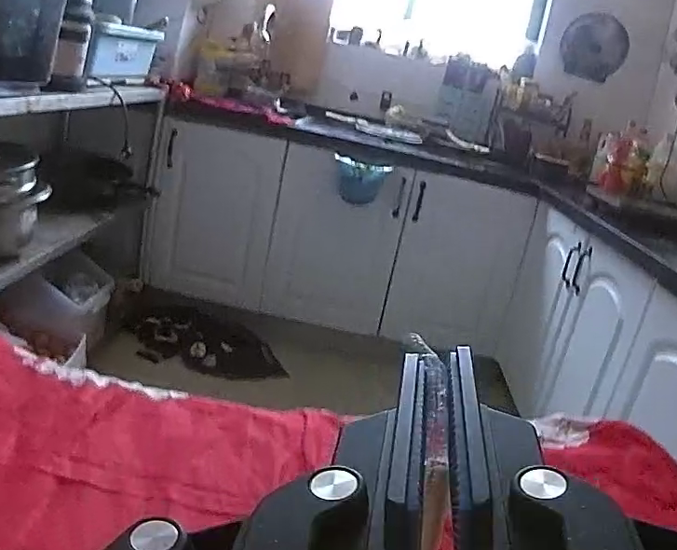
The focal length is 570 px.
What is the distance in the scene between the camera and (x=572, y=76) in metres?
2.116

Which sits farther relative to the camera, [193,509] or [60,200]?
[60,200]

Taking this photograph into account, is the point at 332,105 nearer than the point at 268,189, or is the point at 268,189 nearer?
the point at 268,189

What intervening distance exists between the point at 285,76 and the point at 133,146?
70.8cm

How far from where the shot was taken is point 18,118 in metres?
1.496

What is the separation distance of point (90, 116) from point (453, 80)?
4.570 feet

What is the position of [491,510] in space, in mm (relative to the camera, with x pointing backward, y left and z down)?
(-73, -20, 33)

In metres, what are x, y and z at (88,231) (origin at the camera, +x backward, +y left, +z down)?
(-1.425, 0.668, -0.105)

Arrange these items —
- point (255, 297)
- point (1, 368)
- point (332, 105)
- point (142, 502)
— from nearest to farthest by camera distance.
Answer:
1. point (142, 502)
2. point (1, 368)
3. point (255, 297)
4. point (332, 105)

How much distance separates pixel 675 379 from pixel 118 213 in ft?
4.894

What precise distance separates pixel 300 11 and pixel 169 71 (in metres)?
0.581

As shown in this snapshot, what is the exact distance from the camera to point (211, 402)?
56.0cm

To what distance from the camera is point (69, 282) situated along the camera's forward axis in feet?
4.628

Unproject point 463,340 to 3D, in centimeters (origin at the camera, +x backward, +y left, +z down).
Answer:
(-194.1, -42.6, 22.8)

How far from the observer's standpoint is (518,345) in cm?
174.2

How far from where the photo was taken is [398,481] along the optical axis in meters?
0.081

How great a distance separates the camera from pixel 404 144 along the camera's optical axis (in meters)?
1.849

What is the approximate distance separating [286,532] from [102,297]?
5.069 feet

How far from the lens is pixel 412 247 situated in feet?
6.052

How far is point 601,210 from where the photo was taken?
1352 mm

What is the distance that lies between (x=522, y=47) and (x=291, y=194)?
3.949 feet

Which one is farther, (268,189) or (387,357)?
(387,357)

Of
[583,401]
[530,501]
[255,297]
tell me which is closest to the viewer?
[530,501]
